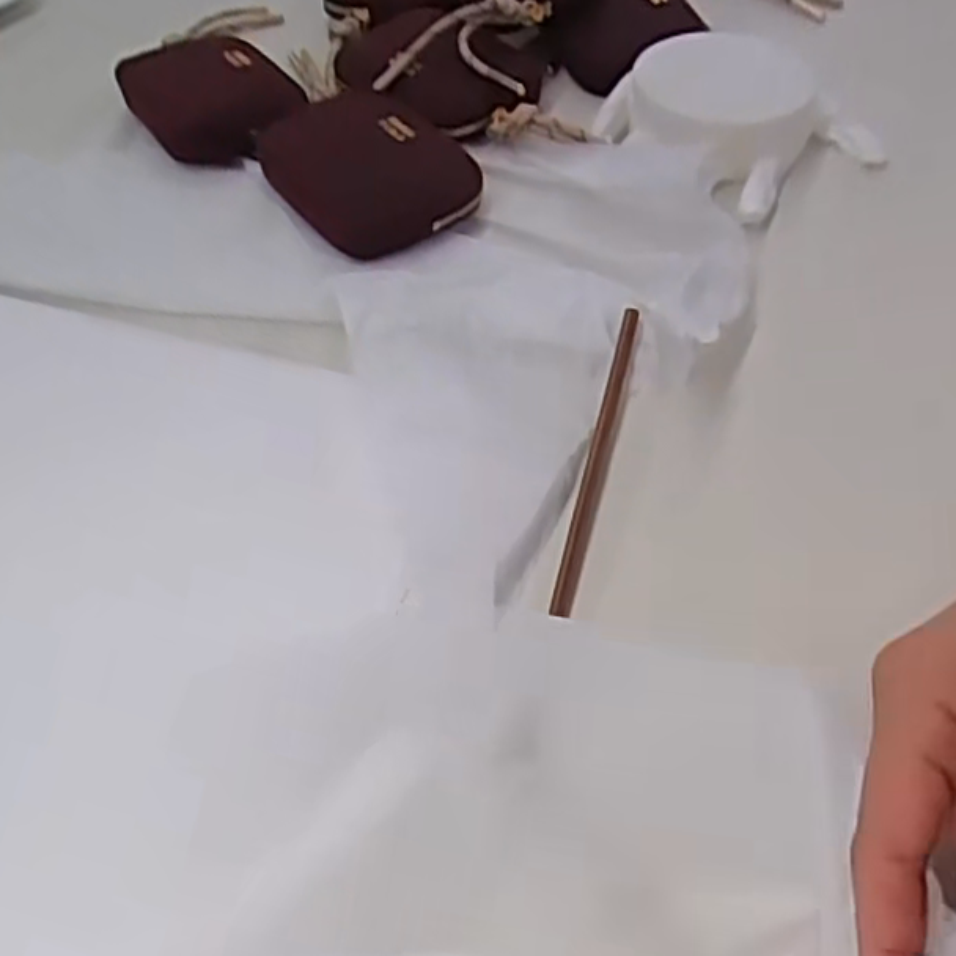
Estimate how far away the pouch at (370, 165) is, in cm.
51.8
